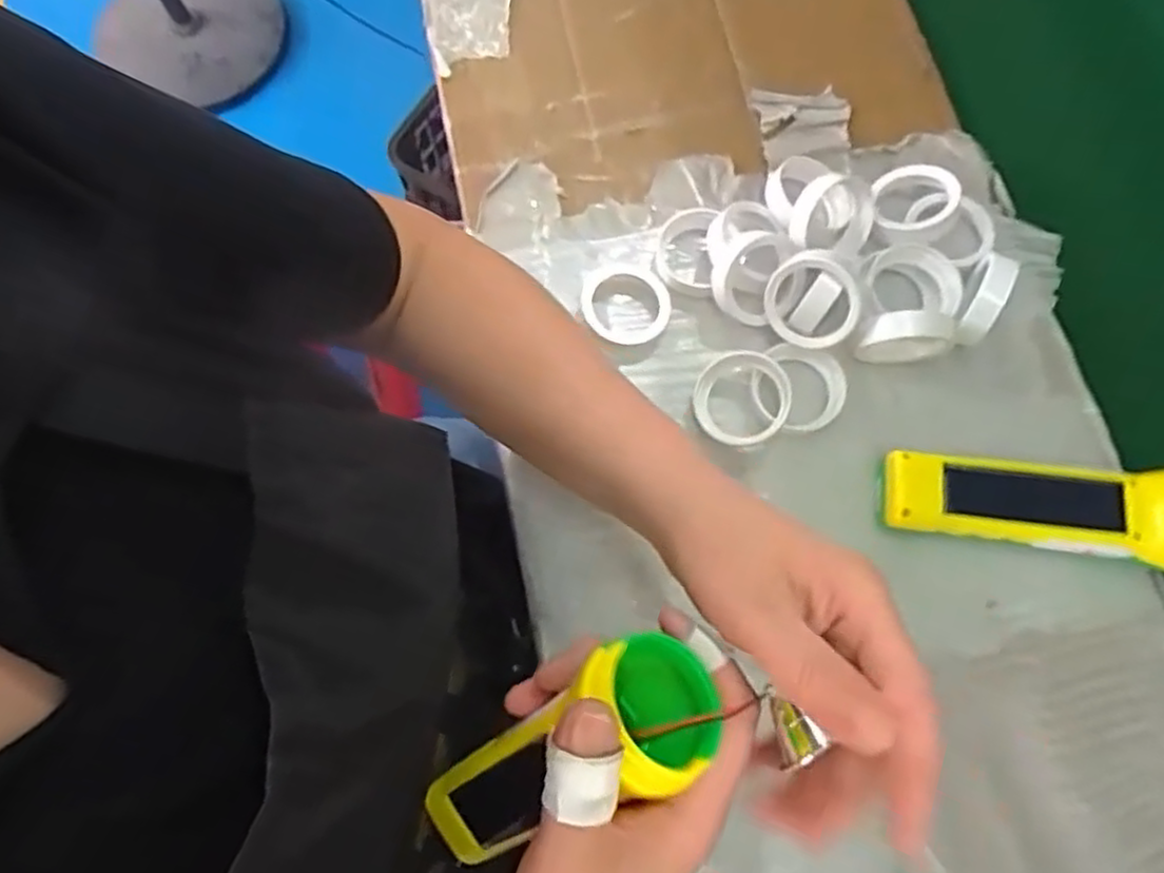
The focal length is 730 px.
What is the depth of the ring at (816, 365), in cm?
42.1
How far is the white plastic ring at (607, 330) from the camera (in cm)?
43.7
